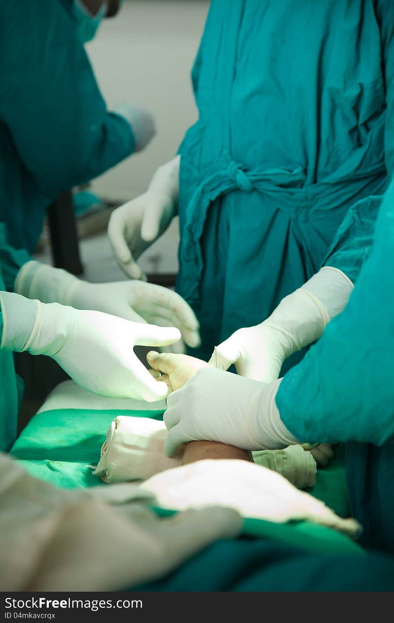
Tell me the distance between the camera and the surgical glove at pixel column 109, row 298. A rough figure will do.
Answer:
Around 1158 mm.
What's the length of the vector from the surgical glove at pixel column 109, row 298 to the gauze wrap at pixel column 150, row 456? A rough figure will do.
Answer:
Around 261 mm.
What's your best estimate of how long the gauze wrap at pixel column 150, row 456 is? A rough figure will do.
Answer:
Around 242 mm.
